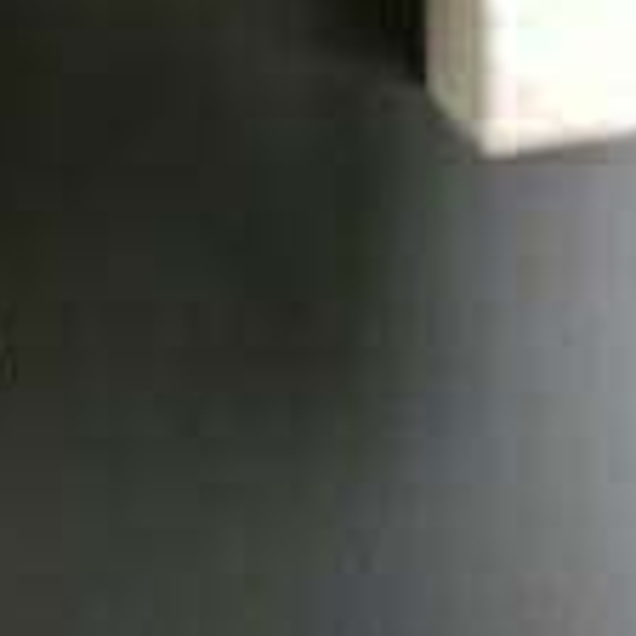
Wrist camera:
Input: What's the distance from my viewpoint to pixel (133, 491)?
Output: 11.9 centimeters.
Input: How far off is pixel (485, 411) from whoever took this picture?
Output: 12.1 centimeters.
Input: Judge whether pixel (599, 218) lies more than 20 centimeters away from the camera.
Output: Nope.
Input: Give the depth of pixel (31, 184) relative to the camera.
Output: 11.3 centimeters.
